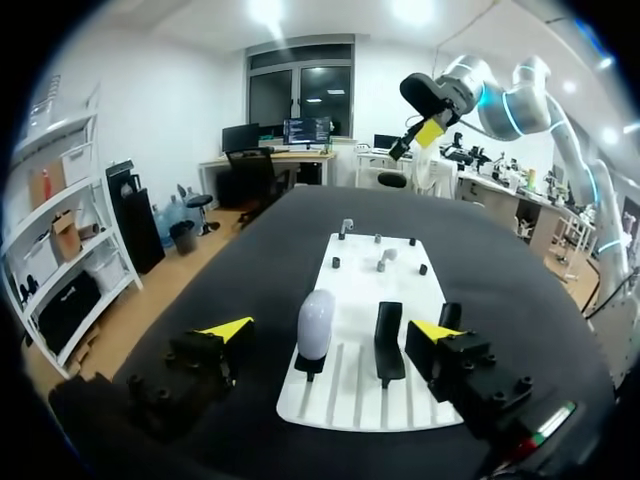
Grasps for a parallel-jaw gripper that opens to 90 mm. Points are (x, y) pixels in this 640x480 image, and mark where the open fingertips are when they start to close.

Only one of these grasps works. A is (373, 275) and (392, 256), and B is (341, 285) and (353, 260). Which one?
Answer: A

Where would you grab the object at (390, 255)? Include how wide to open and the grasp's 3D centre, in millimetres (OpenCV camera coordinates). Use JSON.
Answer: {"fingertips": [[362, 261], [409, 271]], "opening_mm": 64, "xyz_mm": [73, 29, 267]}

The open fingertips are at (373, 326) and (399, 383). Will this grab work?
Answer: No

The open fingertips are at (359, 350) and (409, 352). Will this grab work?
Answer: Yes

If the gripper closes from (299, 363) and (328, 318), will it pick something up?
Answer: No

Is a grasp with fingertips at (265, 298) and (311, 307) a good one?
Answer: No

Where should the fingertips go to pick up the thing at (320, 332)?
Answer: [[288, 331], [345, 340]]

